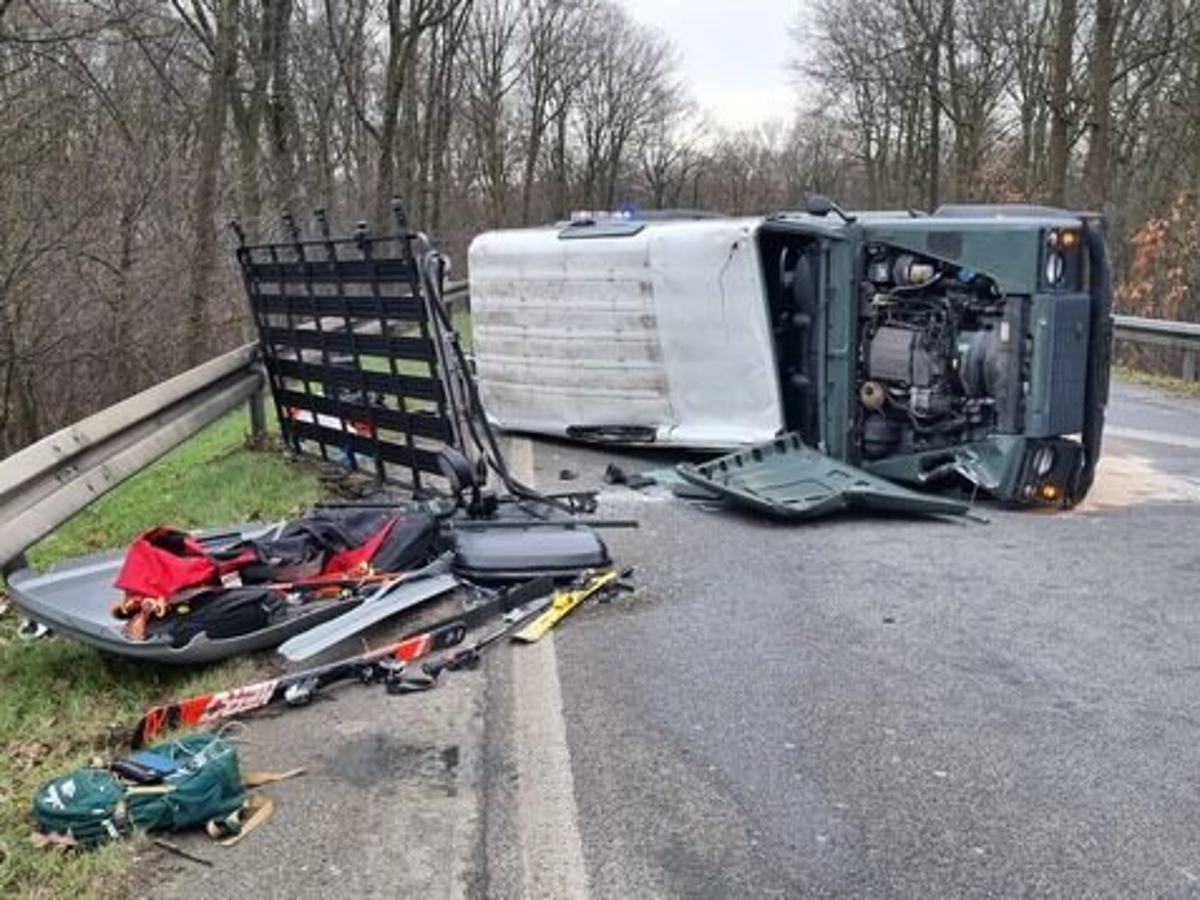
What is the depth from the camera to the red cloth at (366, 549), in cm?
534.0
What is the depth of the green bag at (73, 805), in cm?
325.6
